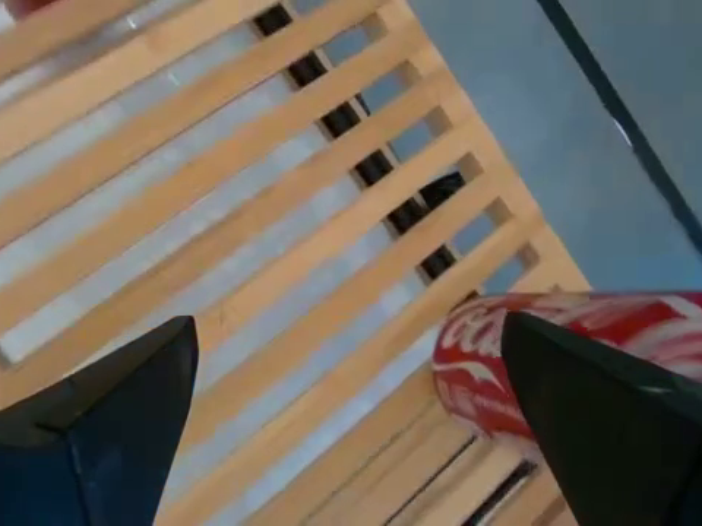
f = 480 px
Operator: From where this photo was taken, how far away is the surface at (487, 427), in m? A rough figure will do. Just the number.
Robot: 0.20
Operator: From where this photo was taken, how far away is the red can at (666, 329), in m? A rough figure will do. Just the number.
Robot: 0.14
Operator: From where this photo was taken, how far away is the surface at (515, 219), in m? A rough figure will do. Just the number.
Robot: 0.25
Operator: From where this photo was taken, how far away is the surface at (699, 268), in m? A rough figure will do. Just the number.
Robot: 1.71
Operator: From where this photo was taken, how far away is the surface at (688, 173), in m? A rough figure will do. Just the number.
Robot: 1.73
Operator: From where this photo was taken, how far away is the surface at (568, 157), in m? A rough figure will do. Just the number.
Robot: 1.57
